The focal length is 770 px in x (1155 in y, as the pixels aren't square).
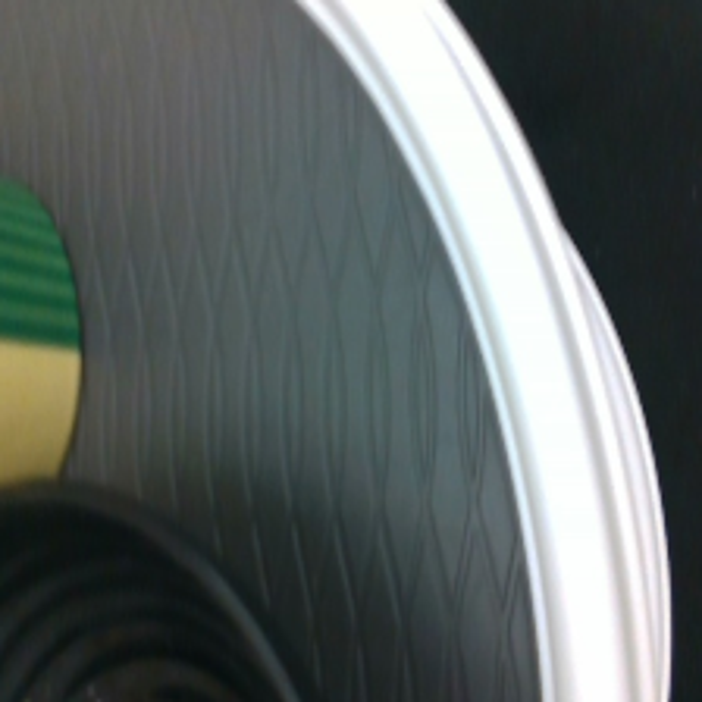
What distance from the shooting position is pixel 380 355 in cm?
15.7

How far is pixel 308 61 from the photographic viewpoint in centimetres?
16.6

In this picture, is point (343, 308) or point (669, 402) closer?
point (343, 308)

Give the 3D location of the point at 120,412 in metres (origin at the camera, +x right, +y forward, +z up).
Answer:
(-0.057, 0.182, -0.009)

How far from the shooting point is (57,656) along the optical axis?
0.173 meters

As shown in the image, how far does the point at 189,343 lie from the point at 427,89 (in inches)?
2.60

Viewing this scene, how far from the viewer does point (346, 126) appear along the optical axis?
6.38 inches

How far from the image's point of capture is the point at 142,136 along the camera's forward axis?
0.183m

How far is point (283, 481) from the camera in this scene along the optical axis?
0.538 ft

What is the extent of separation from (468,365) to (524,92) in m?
0.203

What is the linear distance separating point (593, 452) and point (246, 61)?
3.68 inches

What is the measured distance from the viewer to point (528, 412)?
0.142 metres

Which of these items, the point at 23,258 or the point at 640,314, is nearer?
the point at 23,258

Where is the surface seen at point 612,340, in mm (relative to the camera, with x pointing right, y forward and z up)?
(96, 298, 3)

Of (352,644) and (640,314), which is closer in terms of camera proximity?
(352,644)

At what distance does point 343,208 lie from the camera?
162mm

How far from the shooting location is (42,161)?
0.195m

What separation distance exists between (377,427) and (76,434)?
0.078 meters

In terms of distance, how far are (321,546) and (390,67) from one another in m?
0.067

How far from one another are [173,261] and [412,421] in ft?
0.208

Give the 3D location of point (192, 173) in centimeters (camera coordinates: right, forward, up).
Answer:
(-3.9, 17.7, 2.7)
